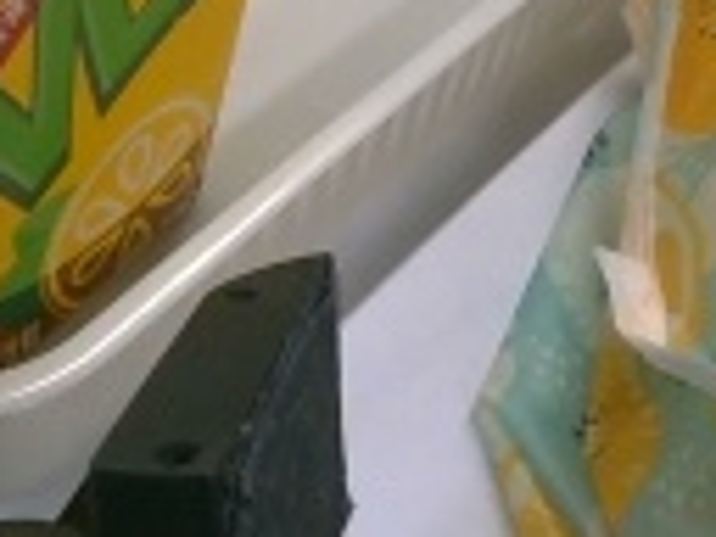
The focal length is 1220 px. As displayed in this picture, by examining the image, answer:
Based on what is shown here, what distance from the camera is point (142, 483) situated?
73 millimetres

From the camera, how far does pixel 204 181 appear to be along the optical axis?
206 mm

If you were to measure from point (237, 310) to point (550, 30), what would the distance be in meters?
0.146

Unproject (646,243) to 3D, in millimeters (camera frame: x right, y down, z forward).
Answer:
(43, -4, 178)

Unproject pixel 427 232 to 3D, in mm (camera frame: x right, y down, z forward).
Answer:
(13, -6, 215)

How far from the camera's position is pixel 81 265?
0.176 meters

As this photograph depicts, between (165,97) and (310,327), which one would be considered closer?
(310,327)

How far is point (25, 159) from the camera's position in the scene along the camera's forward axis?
0.480ft

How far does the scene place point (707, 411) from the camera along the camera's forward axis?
0.506 ft

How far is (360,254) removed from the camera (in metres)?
0.209

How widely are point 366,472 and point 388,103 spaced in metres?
0.056

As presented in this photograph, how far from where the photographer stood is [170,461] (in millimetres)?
74

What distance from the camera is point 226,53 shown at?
17.6 cm

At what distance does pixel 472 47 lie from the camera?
0.189 m

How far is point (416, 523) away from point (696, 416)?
0.048m

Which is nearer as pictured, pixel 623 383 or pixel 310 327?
pixel 310 327

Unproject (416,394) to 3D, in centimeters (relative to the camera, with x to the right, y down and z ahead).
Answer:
(1.0, 2.0, 19.6)

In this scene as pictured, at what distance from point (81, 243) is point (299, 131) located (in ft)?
0.191

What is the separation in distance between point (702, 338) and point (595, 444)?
1.08 inches
